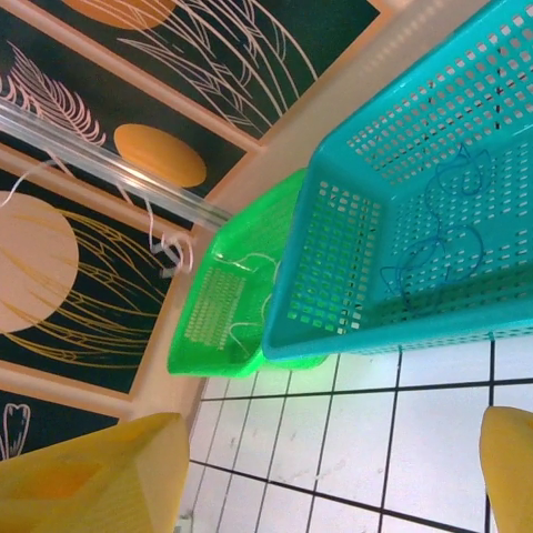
1. whats the distance to the teal basket at (x=332, y=300) from the gripper fingers
Report lengths in cm. Tell me briefly.
Estimated at 36.2 centimetres.
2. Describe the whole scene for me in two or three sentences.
A teal plastic basket and a bright green one sit on a white tiled surface with dark grid lines, each with thin cord inside. Behind them is a wall with dark decorative panels showing plant-like lines and round shapes. Yellow gripper fingers show at the lower edges of the view.
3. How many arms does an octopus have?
Eight
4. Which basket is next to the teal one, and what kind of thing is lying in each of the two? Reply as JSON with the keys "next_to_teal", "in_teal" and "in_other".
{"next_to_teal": "green basket", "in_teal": "thin tangled cord", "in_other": "thin pale cord"}
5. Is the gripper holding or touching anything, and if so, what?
No, it looks empty.
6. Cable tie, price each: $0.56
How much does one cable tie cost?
$0.56
